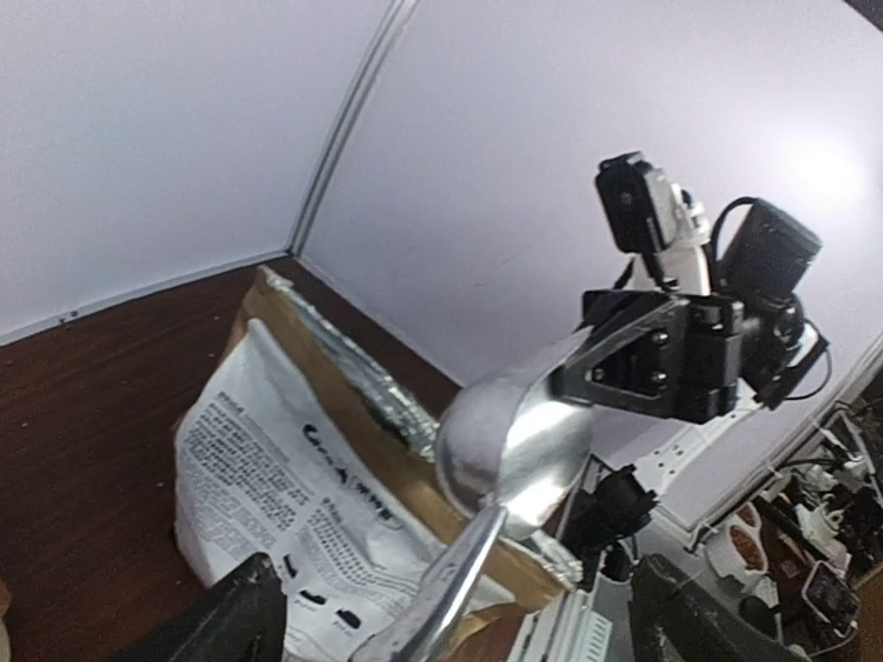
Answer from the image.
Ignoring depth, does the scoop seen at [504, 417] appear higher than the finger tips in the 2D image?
yes

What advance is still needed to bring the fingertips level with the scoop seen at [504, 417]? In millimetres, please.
54 mm

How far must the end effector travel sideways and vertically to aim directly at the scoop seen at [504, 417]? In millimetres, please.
right by 13 mm, up by 10 mm

